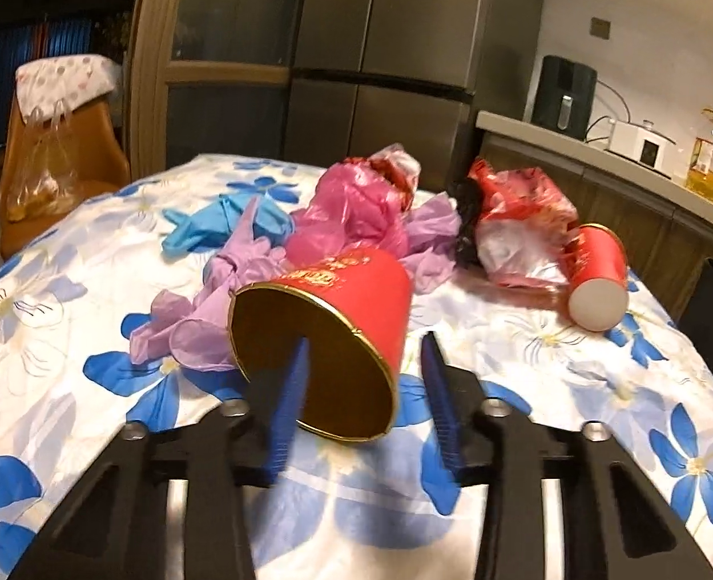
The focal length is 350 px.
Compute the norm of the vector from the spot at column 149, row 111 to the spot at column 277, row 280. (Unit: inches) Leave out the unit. 44
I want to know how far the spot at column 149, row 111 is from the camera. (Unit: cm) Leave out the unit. 85
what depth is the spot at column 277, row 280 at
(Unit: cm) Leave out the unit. 13
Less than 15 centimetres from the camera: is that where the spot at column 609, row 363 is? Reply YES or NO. NO
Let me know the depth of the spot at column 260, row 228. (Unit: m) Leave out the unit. 0.26
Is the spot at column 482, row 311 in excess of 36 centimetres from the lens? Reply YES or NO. NO
